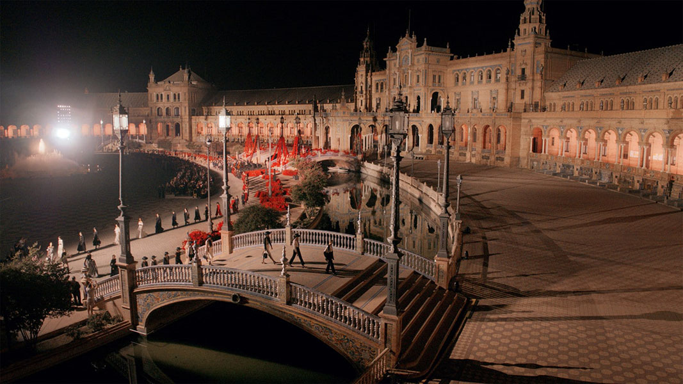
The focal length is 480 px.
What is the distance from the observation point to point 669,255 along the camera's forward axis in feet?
67.7

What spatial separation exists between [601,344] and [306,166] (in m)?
40.5

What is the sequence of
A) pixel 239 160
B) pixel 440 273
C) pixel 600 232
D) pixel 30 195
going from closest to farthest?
pixel 440 273 → pixel 600 232 → pixel 30 195 → pixel 239 160

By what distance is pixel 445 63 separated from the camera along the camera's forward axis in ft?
237

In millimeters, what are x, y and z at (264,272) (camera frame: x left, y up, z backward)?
(2741, -2843, -17094)

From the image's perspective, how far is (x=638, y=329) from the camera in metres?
13.7

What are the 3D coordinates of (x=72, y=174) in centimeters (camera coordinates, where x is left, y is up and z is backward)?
(3475, 227, -6228)

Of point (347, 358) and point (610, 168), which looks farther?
point (610, 168)

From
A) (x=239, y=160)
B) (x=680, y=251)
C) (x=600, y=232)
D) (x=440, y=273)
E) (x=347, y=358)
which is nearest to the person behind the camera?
(x=347, y=358)

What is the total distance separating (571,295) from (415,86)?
59232 millimetres

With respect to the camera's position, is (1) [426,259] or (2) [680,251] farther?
(2) [680,251]

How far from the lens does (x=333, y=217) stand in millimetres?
36969

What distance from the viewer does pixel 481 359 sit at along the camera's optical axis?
491 inches

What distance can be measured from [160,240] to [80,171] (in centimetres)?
4399

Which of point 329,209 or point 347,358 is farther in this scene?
point 329,209

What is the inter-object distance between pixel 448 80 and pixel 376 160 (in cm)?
1729

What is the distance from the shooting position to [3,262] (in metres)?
19.8

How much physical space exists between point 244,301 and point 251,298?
0.36 metres

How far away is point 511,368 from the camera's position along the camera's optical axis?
470 inches

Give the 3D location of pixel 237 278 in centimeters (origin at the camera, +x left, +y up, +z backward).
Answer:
(324, -269, -1498)

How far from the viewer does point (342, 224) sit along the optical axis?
34625 mm

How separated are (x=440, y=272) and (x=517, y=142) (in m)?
44.1

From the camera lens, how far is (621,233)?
24562 mm
